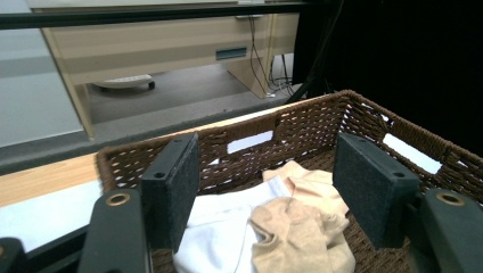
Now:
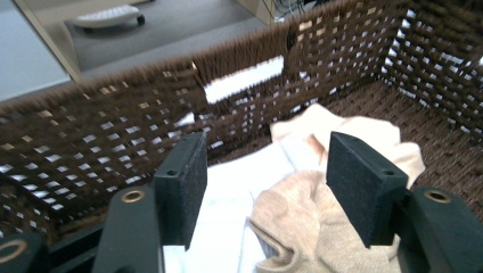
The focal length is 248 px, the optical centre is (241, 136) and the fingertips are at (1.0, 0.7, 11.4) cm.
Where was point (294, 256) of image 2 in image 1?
[274, 238]
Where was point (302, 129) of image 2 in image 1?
[282, 174]
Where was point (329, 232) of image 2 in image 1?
[294, 228]
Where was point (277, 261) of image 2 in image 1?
[264, 241]
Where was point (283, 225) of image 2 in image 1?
[268, 224]
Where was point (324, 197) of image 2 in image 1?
[292, 211]
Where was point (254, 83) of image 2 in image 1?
[255, 144]
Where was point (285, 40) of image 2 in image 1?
[273, 122]
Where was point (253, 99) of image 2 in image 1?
[253, 153]
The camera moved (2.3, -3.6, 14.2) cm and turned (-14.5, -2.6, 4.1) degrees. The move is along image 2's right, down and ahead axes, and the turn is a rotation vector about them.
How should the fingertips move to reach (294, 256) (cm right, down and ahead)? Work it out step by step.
Match in image 1: (274, 238)
Lens distortion: small
Corrected for the turn = (274, 238) rotated by (14.5, 2.6, -4.1) degrees = (288, 168)
Shift in y = 168 - 256 = -88 px
Pixels from centre = 168 - 136 = 32 px
Depth = (focal length * move down - pixels from centre * move ahead) / shift = (248 * (-3.6) - 32 * 14.2) / (-88) = (-892.8 - 454.4) / (-88) = -1347.2 / (-88) = 15.3 cm
Right of the camera = (x - centre x) * depth / focal length = (294 - 241) * 15.3 / 248 = 3.3 cm
Down from the camera = (y - centre y) * depth / focal length = (256 - 136) * 15.3 / 248 = 7.4 cm
From the fingertips = (right, down, depth) - fingertips = (3.3, 7.4, 15.3) - (1.0, 0.7, 11.4) = (2.3, 6.7, 3.9) cm
Would closing now pinch that exact spot? no
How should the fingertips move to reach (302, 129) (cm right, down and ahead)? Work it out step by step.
Match in image 1: (282, 174)
Lens distortion: small
Corrected for the turn = (282, 174) rotated by (14.5, 2.6, -4.1) degrees = (294, 108)
Shift in y = 108 - 129 = -21 px
Pixels from centre = 108 - 136 = -28 px
Depth = (focal length * move down - pixels from centre * move ahead) / shift = (248 * (-3.6) - (-28) * 14.2) / (-21) = (-892.8 - (-397.6)) / (-21) = -495.2 / (-21) = 23.6 cm
Right of the camera = (x - centre x) * depth / focal length = (302 - 241) * 23.6 / 248 = 5.8 cm
Down from the camera = (y - centre y) * depth / focal length = (129 - 136) * 23.6 / 248 = -0.7 cm
From the fingertips = (right, down, depth) - fingertips = (5.8, -0.7, 23.6) - (1.0, 0.7, 11.4) = (4.8, -1.4, 12.2) cm
Would closing now pinch that exact spot? no
